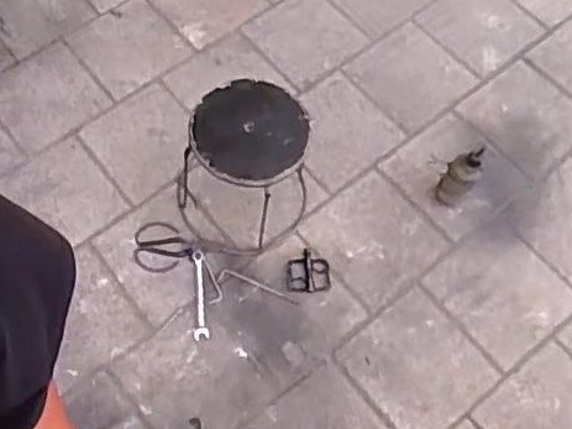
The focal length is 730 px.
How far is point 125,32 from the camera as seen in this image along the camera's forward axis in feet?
5.753

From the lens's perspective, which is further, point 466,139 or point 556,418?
point 466,139

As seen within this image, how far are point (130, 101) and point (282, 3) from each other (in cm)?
48.2

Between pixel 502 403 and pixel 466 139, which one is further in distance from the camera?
pixel 466 139

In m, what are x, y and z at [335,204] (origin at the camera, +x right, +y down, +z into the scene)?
(0.105, -0.024, 1.647)

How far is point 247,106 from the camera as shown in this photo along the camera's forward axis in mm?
1399

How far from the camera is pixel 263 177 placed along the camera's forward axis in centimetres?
135.7

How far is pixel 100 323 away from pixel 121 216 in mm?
237

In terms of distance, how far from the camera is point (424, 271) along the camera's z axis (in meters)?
1.603

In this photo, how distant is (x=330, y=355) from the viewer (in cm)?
152.0

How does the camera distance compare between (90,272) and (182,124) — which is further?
(182,124)

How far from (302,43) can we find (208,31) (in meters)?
0.236

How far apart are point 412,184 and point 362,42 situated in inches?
15.56

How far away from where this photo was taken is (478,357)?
1.560 m

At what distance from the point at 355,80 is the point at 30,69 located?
778 millimetres

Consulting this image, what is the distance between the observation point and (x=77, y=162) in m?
1.596

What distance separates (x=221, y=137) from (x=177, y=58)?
0.490 m

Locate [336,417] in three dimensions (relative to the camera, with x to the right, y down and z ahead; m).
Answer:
(0.092, 0.389, 1.480)

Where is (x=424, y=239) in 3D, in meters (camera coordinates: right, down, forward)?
(0.290, 0.050, 1.634)

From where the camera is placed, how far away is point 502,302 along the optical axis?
1606 millimetres

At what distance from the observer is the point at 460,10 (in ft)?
6.269
